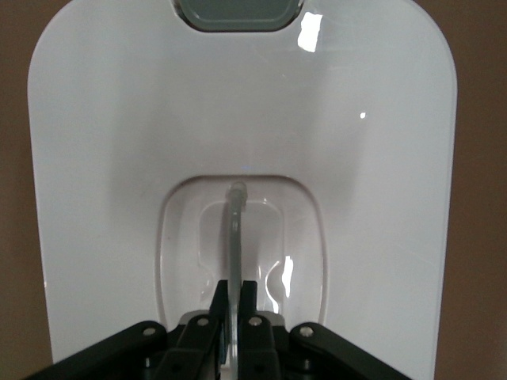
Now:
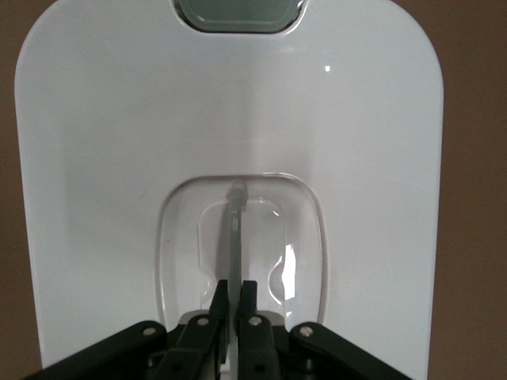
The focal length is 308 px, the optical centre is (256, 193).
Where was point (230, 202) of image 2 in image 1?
moved
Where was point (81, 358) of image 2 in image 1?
on the gripper
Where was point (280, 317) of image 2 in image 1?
moved
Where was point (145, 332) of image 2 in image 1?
on the gripper
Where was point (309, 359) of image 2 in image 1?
on the gripper
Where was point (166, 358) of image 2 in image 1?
on the gripper
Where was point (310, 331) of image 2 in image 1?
on the gripper
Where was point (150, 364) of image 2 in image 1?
on the gripper
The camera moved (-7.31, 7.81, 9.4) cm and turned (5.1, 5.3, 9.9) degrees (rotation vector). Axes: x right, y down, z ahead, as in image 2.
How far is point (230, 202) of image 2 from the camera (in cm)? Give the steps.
In image 1: it moved, so can't triangulate
Depth ≈ 17.3 cm
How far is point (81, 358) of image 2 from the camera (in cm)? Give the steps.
In image 1: it moves with the camera, so can't triangulate
Depth ≈ 9.6 cm
